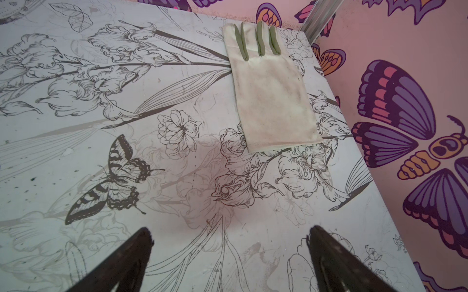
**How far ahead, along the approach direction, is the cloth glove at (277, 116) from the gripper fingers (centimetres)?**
19.0 cm

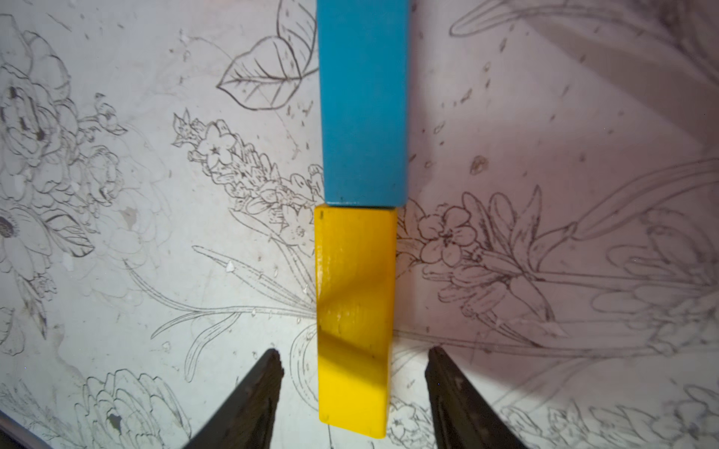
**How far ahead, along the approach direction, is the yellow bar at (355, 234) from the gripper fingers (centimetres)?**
1.6 cm

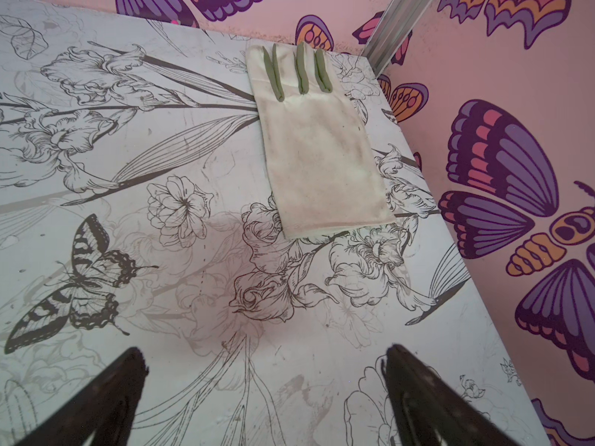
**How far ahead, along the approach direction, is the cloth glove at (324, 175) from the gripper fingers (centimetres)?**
20.0 cm

